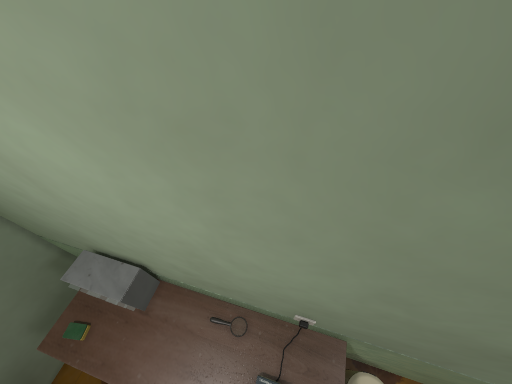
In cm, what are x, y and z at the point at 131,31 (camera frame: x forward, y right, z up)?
(17.2, -9.8, 12.6)

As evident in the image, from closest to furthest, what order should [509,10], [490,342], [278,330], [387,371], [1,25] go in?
[509,10], [1,25], [490,342], [278,330], [387,371]

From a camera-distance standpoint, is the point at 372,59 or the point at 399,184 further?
the point at 399,184

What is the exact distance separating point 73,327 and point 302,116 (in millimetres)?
1466

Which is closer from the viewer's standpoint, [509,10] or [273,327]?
[509,10]

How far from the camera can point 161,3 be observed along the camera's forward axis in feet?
0.494

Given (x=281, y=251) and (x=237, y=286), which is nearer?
(x=281, y=251)

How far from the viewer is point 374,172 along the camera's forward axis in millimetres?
211

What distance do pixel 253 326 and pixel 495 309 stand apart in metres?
0.931

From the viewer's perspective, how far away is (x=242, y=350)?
1.005m

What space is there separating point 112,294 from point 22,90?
94.8cm

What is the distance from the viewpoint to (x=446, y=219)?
0.761 feet

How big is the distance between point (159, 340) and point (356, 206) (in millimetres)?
1195

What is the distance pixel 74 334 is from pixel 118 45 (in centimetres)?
139.7

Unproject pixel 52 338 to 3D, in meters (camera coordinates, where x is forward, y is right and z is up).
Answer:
(1.068, -0.992, -0.714)

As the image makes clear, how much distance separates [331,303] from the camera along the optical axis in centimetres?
61.4

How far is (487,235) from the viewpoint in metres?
0.233

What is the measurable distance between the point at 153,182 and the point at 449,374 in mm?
1384

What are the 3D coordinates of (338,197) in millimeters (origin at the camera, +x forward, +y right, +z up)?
(255, 96, -6)

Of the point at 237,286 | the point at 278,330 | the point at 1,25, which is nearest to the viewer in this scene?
the point at 1,25

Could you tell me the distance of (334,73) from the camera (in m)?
0.153

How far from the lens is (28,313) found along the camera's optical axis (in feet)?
4.425

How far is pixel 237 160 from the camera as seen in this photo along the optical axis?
0.255 meters
